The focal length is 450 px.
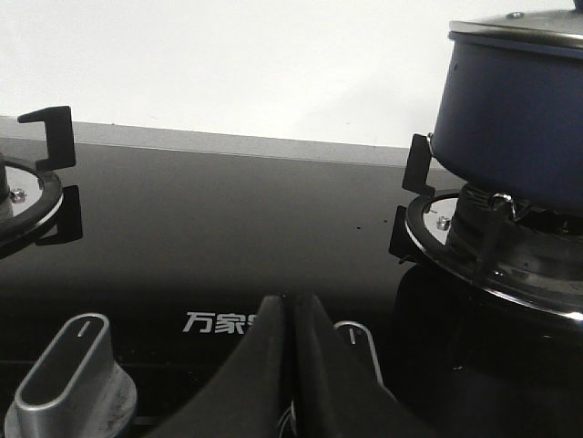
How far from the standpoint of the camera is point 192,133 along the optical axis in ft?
1.813

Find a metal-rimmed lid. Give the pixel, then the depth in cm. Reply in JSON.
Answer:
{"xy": [519, 30], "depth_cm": 23.7}

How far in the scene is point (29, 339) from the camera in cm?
21.8

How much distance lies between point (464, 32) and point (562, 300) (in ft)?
0.562

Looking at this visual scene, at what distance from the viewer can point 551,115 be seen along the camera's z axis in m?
0.238

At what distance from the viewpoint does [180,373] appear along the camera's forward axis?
0.676 ft

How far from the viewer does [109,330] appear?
166mm

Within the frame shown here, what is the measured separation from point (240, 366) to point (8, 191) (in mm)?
327

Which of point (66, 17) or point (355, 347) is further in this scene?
point (66, 17)

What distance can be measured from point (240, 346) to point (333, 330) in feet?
0.065

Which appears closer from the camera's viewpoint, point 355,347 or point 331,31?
point 355,347

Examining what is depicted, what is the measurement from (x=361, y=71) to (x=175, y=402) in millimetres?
447

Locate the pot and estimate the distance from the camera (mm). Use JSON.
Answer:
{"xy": [510, 119], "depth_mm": 252}

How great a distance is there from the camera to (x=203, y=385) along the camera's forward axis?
0.201 m

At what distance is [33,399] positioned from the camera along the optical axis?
13.3 centimetres

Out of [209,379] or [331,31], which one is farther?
[331,31]

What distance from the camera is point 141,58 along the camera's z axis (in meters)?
0.521

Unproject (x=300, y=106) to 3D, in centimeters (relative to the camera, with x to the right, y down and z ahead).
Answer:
(1.0, -11.7, 55.7)

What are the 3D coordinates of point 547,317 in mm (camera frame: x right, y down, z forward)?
(152, 69, 271)
